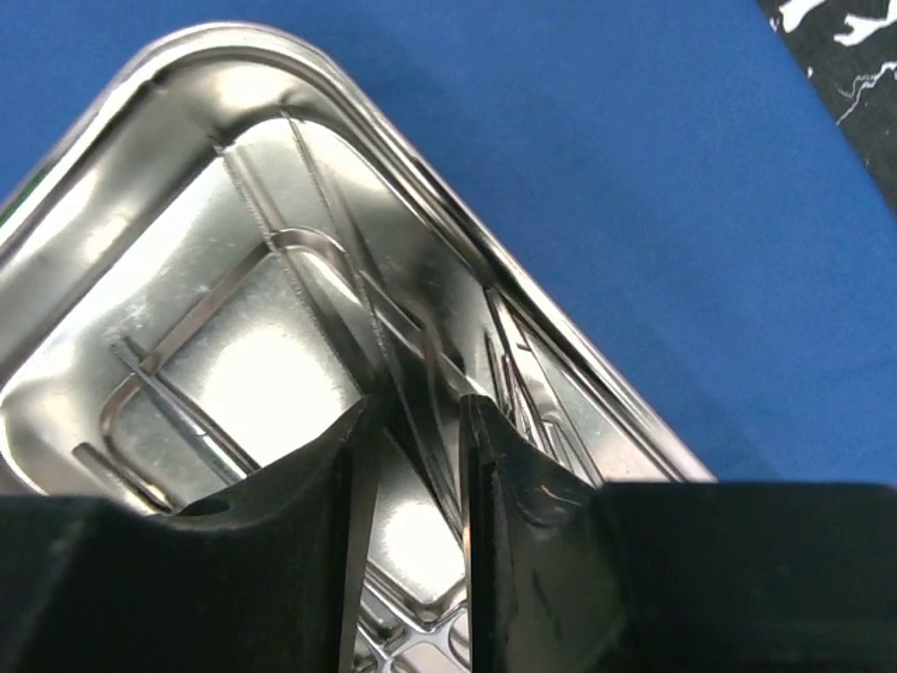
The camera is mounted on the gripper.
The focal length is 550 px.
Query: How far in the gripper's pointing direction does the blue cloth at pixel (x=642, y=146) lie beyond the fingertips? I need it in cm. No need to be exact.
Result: Approximately 6 cm
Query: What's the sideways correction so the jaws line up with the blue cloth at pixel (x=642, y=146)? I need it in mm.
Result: Right 63 mm
